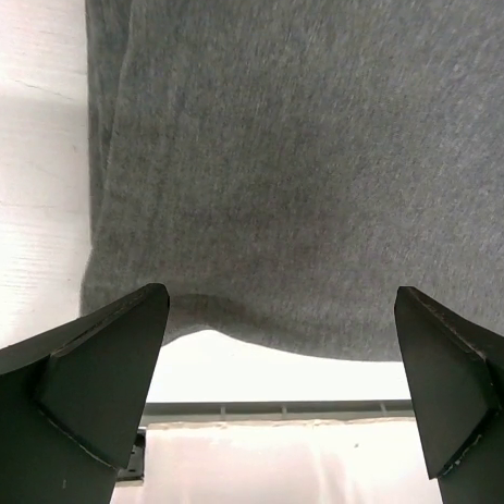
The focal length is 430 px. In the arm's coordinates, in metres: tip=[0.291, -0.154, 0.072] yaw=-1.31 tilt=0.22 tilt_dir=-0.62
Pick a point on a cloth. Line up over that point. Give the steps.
Cloth: at (314, 147)
Where the gripper would land: (261, 197)
Gap right in the picture ≈ 0.024 m
Gap up in the picture ≈ 0.023 m
Picture right, in the arm's axes = (cos(yaw), sin(yaw)) = (cos(-1.31), sin(-1.31)) = (0.258, -0.966)
Picture up, in the arm's axes = (-sin(yaw), cos(yaw)) = (0.966, 0.258)
Move = gap right * picture right + gap up * picture up = 0.024 * (0.258, -0.966) + 0.023 * (0.966, 0.258) = (0.028, -0.017) m
New position = tip + move = (0.291, -0.154) + (0.028, -0.017) = (0.319, -0.171) m
Length of the move = sqrt(0.028^2 + (-0.017)^2) = 0.033 m
Lined up already (within 0.02 m)? 0.033 >= 0.02, so no
